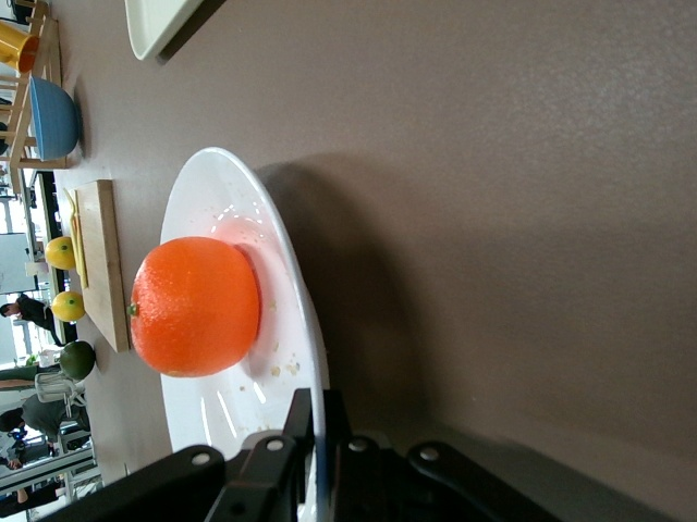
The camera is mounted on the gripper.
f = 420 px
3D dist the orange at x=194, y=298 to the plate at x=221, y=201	0.055 meters
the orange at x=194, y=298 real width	0.062 meters
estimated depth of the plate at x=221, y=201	0.221 meters
